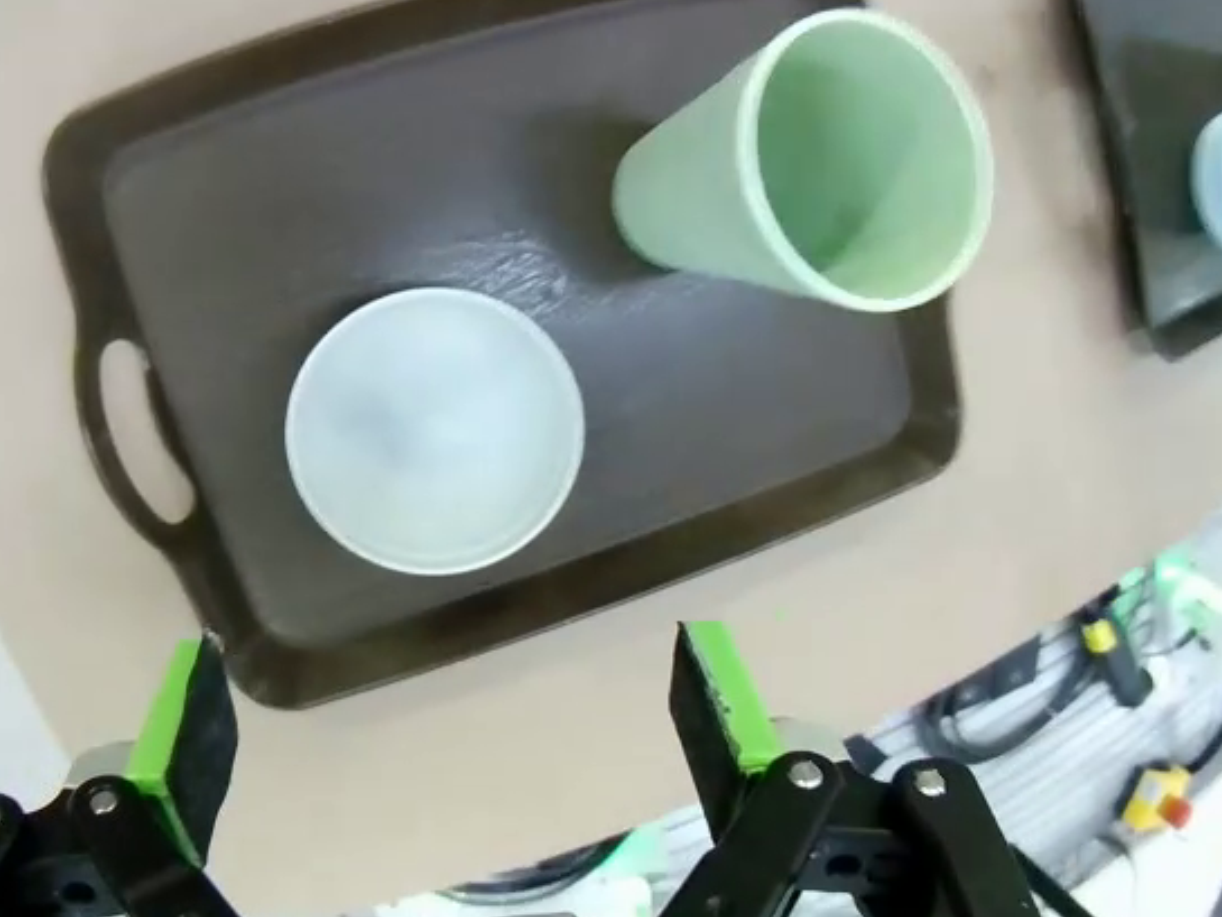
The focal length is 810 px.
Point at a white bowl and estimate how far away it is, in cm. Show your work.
Location: (438, 411)
Opposite edges: (285, 431), (584, 431)
Span in the image = 584 - 285 = 299 px
Real span ~ 12.7 cm
Distance = focal length * real span / span in the image = 810 * 12.7 / 299 = 34.4 cm
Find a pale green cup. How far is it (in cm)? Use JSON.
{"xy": [826, 176], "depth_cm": 29.1}
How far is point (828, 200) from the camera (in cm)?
29.2
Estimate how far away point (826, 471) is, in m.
0.40
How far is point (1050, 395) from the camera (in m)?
0.42
